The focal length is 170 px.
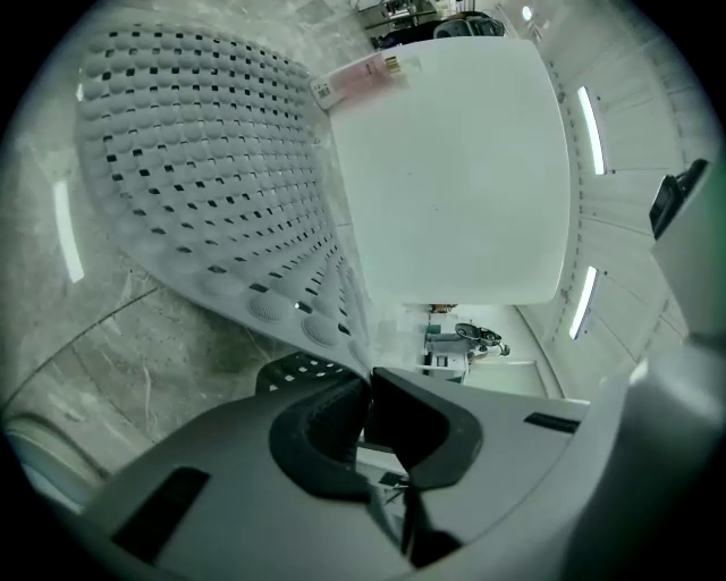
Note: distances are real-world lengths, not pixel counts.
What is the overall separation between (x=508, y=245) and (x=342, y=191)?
44.2 cm

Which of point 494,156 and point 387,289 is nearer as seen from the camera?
point 494,156

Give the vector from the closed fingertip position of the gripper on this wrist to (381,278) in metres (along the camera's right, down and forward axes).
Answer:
(0.044, -0.077, 0.407)

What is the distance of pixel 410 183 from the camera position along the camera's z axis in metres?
0.362

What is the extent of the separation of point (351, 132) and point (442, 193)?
0.272 metres

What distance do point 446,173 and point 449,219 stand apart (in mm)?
108

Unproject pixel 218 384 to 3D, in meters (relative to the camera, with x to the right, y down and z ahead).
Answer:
(-0.178, 0.120, 0.155)

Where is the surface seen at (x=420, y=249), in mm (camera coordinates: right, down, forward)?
(146, -98, 435)

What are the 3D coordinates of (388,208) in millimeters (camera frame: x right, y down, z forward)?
(60, -196, 407)

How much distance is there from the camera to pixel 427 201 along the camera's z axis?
37.0 cm

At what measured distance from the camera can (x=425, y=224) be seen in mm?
398

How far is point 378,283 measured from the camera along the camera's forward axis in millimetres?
528

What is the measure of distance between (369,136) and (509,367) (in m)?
4.820

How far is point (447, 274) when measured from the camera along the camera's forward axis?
0.444 metres

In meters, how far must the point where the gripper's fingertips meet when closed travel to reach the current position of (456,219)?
0.395

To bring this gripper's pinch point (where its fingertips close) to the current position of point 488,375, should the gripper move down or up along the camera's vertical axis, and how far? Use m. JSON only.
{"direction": "down", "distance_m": 1.888}

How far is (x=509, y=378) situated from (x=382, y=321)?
422.6cm

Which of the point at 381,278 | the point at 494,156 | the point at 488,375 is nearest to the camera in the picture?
the point at 494,156

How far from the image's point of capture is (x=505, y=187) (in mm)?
288

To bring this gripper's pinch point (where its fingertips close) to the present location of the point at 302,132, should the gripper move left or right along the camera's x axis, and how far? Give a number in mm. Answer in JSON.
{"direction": "left", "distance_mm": 128}

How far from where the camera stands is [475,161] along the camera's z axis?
0.945ft

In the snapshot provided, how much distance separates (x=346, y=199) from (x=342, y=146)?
0.138m

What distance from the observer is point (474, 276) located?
0.419m

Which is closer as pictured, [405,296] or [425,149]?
[425,149]

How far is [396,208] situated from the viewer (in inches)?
15.81

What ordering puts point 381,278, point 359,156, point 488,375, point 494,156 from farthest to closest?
point 488,375 → point 381,278 → point 359,156 → point 494,156
